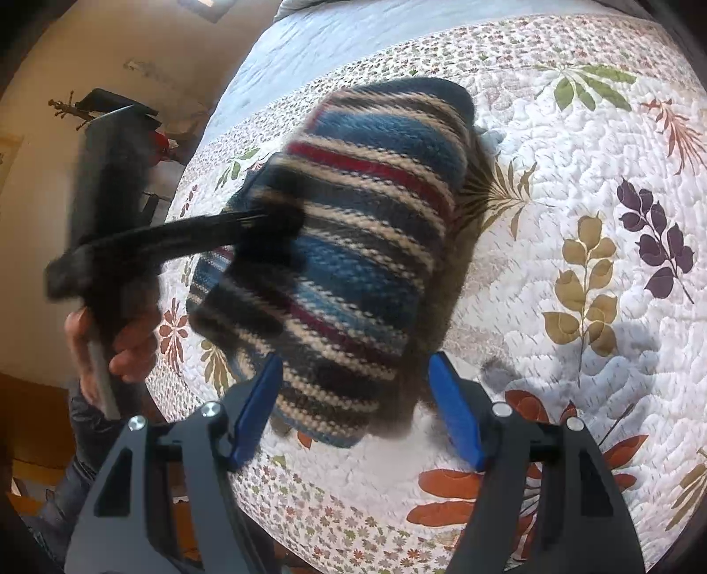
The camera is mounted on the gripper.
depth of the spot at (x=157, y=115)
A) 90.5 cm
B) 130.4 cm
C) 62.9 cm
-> B
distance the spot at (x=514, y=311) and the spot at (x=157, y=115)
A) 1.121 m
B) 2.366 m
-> B
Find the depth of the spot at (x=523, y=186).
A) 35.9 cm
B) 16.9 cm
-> B
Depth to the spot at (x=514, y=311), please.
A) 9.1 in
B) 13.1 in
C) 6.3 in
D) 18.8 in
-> C
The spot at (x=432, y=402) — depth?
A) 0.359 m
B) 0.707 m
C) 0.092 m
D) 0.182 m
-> D
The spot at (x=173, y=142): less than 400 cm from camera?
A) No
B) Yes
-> B
